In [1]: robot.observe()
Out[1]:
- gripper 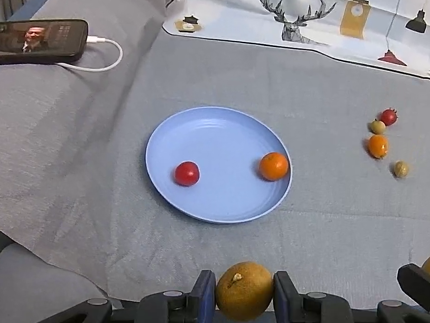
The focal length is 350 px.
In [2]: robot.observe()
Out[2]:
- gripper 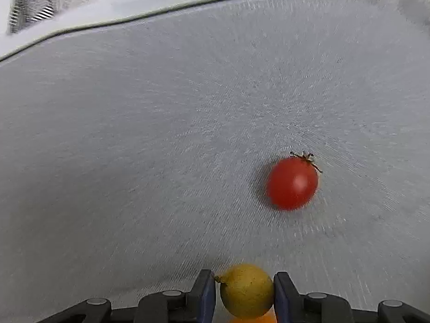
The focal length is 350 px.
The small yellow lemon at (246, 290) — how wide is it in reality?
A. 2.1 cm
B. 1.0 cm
A
